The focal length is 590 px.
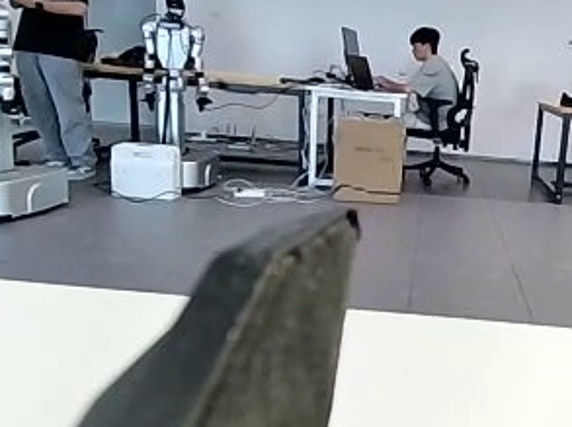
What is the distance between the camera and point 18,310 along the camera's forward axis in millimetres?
544

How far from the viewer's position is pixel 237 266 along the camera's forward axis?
7.5cm

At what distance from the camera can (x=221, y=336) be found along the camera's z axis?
0.066 meters

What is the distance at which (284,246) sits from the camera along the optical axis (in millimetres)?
77

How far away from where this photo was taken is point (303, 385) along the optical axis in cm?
7.8

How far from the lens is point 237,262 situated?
0.247ft

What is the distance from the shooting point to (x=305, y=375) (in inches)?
3.10

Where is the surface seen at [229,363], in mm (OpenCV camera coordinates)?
(-5, 15, 64)

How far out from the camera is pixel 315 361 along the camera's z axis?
0.268 feet

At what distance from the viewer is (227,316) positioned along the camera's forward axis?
6.8 centimetres
